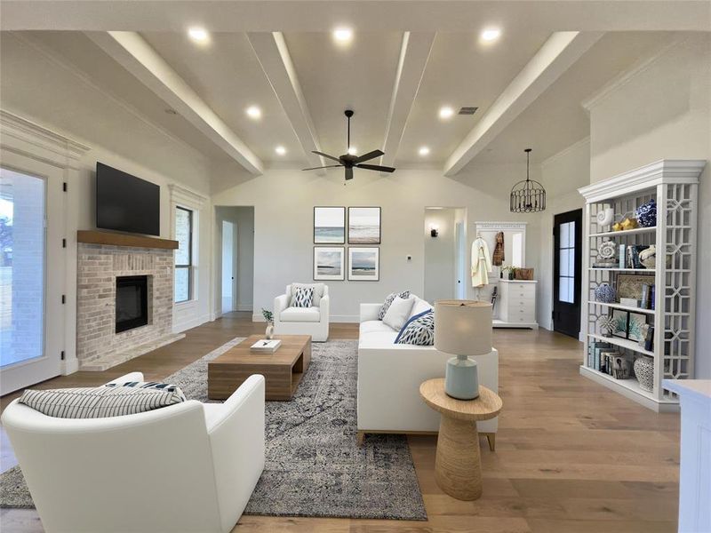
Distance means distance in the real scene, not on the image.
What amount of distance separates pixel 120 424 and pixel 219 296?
6588 mm

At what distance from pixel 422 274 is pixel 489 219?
69.0 inches

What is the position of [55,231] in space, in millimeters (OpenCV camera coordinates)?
(-3100, -363, 3326)

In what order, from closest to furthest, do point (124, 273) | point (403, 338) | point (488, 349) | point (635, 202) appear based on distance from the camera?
point (488, 349), point (403, 338), point (635, 202), point (124, 273)

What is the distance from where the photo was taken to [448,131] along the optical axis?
194 inches

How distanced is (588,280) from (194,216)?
6.47 m

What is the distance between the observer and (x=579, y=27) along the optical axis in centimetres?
214

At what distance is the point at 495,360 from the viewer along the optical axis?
2127 millimetres

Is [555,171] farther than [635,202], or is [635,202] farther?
[555,171]

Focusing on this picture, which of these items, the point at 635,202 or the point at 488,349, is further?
the point at 635,202

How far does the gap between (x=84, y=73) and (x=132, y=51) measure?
4.30 ft

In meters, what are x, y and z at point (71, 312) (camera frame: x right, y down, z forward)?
(-3.10, 0.50, 3.51)

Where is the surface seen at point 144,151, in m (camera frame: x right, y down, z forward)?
(-3.08, -1.68, 4.70)

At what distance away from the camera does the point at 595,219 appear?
3666 mm

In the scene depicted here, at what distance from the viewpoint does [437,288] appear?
8297mm

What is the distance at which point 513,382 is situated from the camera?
341 cm

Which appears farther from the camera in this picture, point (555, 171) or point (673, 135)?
point (555, 171)

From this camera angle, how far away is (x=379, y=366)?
7.09 ft

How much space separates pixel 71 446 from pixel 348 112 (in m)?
4.20

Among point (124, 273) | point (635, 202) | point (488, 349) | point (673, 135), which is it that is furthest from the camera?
point (124, 273)

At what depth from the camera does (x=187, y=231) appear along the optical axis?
612 cm

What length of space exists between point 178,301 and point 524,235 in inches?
267

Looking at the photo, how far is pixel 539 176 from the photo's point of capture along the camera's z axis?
21.4ft
